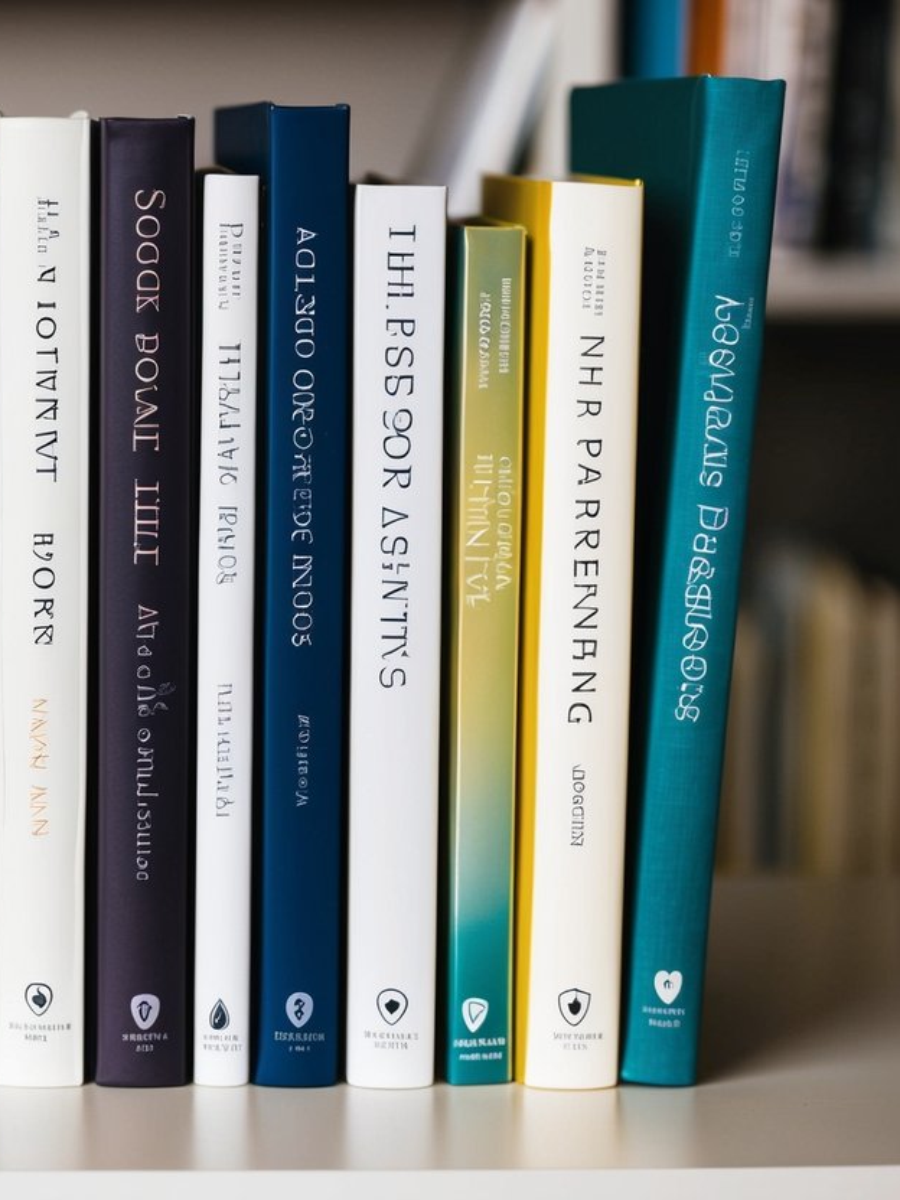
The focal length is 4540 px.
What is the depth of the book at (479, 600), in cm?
108.4
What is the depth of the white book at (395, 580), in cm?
108.3
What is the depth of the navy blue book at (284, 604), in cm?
108.2
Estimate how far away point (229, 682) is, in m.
1.081
